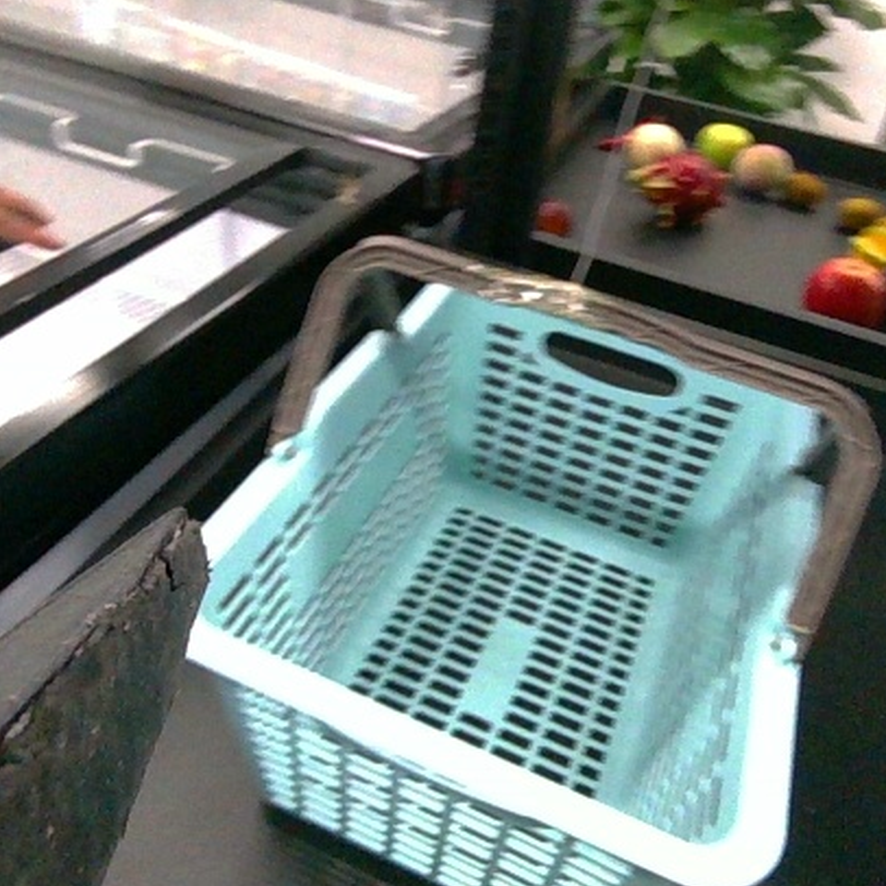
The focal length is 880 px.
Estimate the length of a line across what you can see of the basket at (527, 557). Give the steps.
Actual span: about 28.7 cm
Opposite edges: (219, 511), (800, 662)
Apparent span = sqrt((800 - 219)^2 + (662 - 511)^2) = 600 px
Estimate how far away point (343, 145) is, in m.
0.952
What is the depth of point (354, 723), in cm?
34.5
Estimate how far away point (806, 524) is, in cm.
46.4
